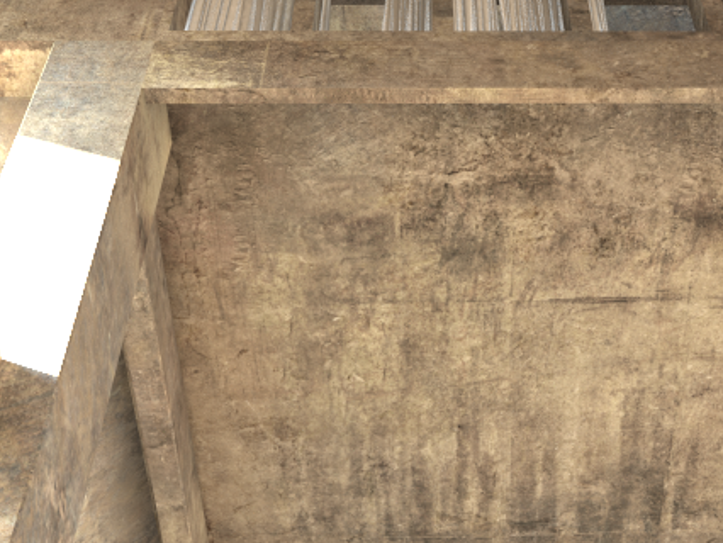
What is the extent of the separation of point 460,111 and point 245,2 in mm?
1842

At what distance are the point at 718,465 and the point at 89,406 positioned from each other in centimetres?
575

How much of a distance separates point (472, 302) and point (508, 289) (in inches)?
10.8

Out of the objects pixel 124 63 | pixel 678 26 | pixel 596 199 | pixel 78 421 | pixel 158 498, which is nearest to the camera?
pixel 78 421

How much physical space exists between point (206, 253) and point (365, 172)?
1.27 meters

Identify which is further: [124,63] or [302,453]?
[302,453]

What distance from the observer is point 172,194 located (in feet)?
32.9

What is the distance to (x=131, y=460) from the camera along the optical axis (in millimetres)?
11379

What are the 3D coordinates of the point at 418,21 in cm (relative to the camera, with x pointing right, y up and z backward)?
(39, 168, -1018)

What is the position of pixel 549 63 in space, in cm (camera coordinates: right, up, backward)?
(113, 125, -902)

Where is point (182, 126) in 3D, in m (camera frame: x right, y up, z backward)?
(-1.12, 0.91, -9.73)

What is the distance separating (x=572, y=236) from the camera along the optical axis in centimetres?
1011

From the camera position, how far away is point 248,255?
406 inches

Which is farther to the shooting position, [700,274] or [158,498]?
[158,498]

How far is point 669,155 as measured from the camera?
9701 mm

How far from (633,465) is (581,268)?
6.47 feet

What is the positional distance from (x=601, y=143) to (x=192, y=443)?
12.9 ft

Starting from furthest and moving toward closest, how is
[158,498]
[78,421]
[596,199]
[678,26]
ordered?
[678,26]
[158,498]
[596,199]
[78,421]

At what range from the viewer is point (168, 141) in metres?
9.69

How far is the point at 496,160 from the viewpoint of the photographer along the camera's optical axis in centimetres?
978

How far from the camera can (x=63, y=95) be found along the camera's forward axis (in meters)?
8.87

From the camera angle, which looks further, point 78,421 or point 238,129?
point 238,129

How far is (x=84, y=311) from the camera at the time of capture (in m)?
7.33
